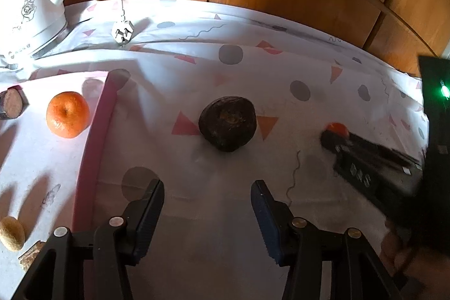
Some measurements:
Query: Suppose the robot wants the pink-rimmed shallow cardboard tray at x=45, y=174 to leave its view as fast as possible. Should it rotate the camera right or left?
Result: Right
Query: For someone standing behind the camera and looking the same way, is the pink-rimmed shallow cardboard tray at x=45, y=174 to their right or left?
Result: Left
